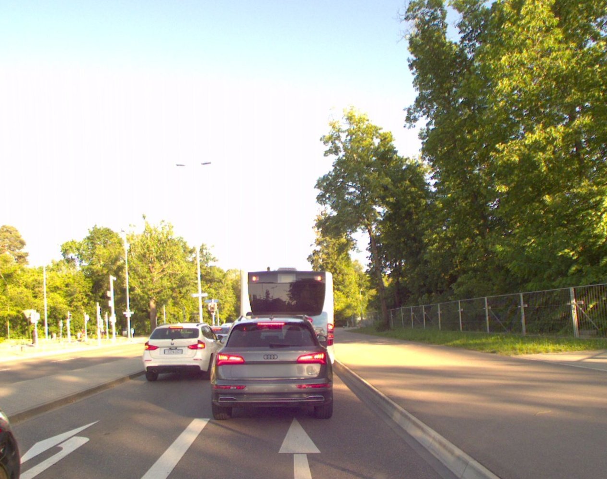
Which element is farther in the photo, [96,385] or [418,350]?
[418,350]

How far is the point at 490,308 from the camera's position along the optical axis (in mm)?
25788

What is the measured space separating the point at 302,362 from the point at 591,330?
46.2ft

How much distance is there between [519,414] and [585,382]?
10.3ft

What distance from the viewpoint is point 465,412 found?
20.6 feet

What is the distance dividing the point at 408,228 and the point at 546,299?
56.8 feet

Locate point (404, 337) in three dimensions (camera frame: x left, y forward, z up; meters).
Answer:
(-5.91, 27.25, -5.76)

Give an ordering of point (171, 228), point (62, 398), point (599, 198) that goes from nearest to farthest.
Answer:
point (62, 398)
point (599, 198)
point (171, 228)

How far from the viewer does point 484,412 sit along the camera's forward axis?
6.21 m

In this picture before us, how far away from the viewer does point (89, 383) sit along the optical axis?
34.4 ft

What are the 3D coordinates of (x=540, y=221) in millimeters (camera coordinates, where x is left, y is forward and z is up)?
(-10066, 20883, 621)

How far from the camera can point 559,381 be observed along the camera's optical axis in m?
8.52

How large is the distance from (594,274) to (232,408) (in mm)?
14633

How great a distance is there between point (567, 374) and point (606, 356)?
388 cm

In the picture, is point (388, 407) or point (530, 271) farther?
point (530, 271)

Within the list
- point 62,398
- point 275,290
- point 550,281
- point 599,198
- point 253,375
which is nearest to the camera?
point 253,375

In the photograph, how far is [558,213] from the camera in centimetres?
2210

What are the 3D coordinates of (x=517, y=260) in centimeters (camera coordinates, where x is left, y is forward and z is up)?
(-946, 2134, -104)

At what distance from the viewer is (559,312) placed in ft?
62.1

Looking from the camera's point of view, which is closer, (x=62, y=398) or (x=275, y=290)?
(x=62, y=398)

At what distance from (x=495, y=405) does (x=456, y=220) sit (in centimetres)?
2430

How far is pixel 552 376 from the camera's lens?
925 centimetres

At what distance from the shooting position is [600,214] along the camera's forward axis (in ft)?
57.9
